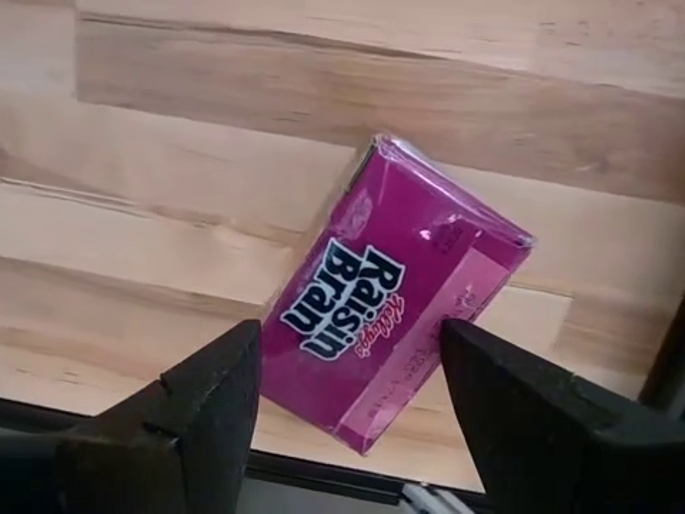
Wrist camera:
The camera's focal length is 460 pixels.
Between the spot at <166, 356> and the spot at <514, 166>, the one that comes first in depth is the spot at <514, 166>.
Of the spot at <381, 226> and the spot at <100, 196>, the camera is closer to the spot at <381, 226>.
Straight-line distance, the spot at <388, 29> to the spot at <514, 166>: 8.4 centimeters.
